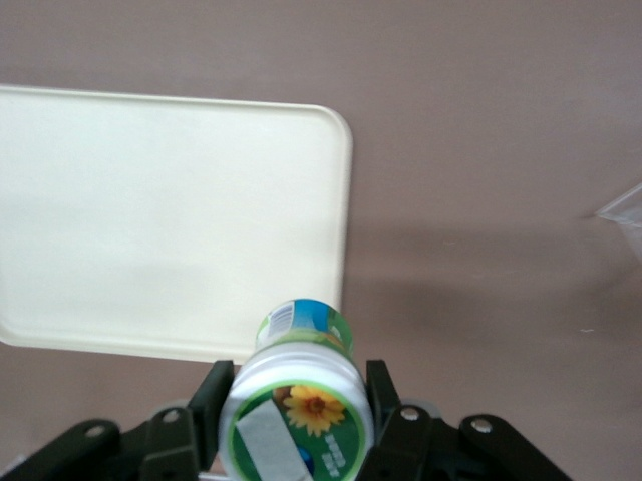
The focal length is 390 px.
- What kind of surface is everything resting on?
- A plain, smooth, brownish surface
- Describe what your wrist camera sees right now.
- My black gripper fingers are on either side of a white and green container with a yellow flower on its lid. Behind it, a white tray with rounded corners lies on a plain brownish surface. Part of something clear shows at the right edge.
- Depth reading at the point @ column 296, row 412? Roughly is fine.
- 5 inches
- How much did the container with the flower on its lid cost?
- I can't tell what it cost from the photo.
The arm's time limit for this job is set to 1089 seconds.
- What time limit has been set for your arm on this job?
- The time limit is set to 1089 seconds.
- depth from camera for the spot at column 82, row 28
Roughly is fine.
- 14 inches
